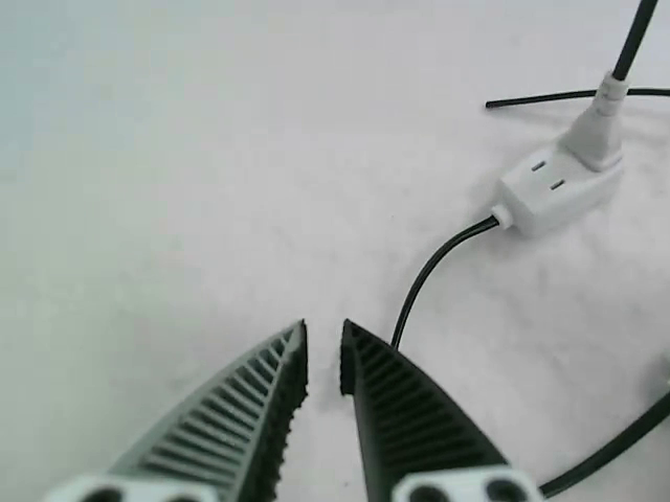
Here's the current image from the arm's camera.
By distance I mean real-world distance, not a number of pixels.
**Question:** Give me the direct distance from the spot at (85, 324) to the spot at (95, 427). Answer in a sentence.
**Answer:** The direct distance between the spot at (85, 324) and the spot at (95, 427) works out to 53 millimeters.

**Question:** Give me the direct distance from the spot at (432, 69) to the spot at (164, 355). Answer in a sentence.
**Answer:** The direct distance between the spot at (432, 69) and the spot at (164, 355) works out to 200 millimeters.

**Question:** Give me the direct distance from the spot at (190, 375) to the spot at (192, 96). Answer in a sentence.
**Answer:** The direct distance between the spot at (190, 375) and the spot at (192, 96) works out to 170 millimeters.

